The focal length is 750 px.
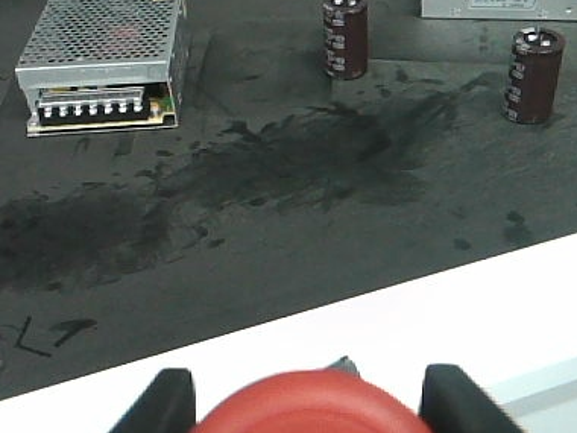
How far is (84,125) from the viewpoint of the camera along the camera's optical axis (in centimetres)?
48.6

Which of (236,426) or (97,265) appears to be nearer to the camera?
(236,426)

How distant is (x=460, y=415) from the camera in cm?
9.7

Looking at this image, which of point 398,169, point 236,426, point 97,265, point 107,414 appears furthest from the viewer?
point 398,169

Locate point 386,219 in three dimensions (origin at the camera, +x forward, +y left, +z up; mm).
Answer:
(404, -53, -2)

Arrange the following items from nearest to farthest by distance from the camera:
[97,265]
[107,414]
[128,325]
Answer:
[107,414], [128,325], [97,265]

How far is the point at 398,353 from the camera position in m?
0.307

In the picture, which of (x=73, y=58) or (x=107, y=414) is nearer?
(x=107, y=414)

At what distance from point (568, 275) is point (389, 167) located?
0.137m

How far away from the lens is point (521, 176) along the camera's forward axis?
424mm

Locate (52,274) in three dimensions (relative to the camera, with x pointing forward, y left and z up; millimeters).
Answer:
(390, 121, -30)

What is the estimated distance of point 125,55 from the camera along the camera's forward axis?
19.10 inches

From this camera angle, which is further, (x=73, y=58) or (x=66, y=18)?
(x=66, y=18)

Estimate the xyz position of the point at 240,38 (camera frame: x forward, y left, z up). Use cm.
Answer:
(57.6, 3.6, 13.6)

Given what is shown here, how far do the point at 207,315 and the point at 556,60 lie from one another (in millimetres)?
251

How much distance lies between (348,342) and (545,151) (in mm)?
202

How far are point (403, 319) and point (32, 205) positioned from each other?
0.233 meters

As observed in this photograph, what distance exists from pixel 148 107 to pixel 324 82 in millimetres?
122

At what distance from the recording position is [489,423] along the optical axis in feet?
0.314

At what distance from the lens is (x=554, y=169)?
427 mm

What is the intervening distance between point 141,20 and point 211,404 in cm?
31.8

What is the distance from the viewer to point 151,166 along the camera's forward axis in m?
0.458

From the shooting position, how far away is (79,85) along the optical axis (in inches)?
18.91
